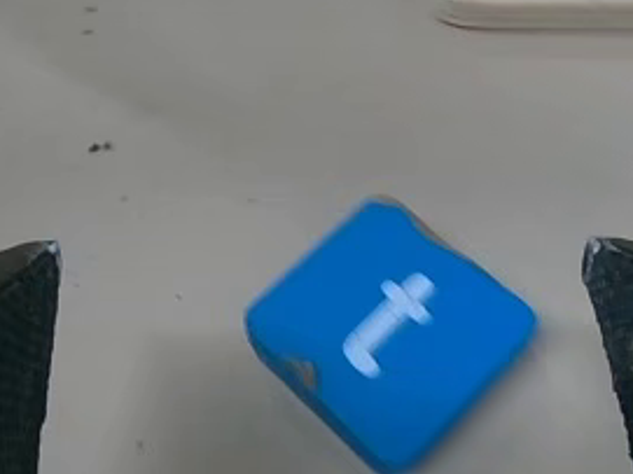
**Question:** How far should the jaws open to grab the blue block at (384, 328) (millimeters)?
**Answer:** 30mm

